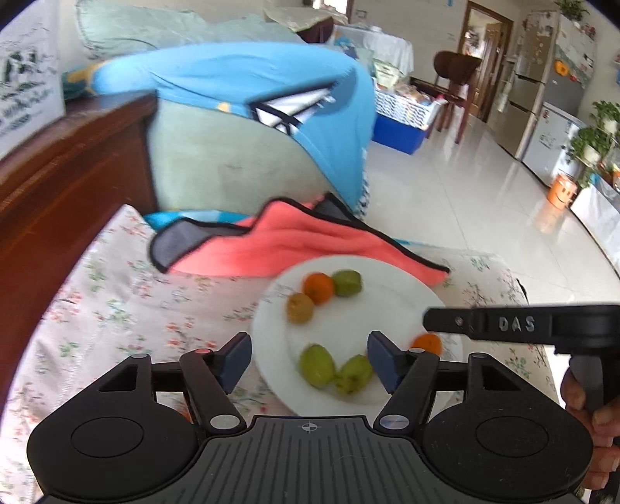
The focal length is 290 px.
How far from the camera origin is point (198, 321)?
266mm

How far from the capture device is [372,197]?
116.8cm

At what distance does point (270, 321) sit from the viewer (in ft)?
0.866

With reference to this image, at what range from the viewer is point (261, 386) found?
0.227m

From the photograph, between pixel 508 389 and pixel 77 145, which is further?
pixel 77 145

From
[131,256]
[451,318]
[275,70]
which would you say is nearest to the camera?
[451,318]

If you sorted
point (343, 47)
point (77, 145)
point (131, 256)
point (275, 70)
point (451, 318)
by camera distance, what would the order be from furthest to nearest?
point (343, 47), point (131, 256), point (275, 70), point (77, 145), point (451, 318)

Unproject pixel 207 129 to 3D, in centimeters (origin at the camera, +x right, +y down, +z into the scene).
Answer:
(-13.7, -18.5, 33.6)

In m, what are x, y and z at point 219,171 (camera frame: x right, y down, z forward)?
(-0.129, -0.137, 0.377)

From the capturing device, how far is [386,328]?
282mm

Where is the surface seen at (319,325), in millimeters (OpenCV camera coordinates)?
(9, 54, 275)

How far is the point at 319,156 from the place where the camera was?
0.342m

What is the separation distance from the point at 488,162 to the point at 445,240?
1557mm

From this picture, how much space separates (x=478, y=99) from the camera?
3.293 m

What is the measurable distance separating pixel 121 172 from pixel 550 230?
78.32 inches

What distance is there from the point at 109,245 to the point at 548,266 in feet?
5.117

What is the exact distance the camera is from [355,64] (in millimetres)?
278

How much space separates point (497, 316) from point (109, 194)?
40.2 cm

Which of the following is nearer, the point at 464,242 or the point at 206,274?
the point at 206,274

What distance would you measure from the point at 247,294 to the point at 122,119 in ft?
0.853

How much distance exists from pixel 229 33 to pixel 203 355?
1.143 meters

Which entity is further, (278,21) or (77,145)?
(278,21)

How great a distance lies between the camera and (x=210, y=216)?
404mm
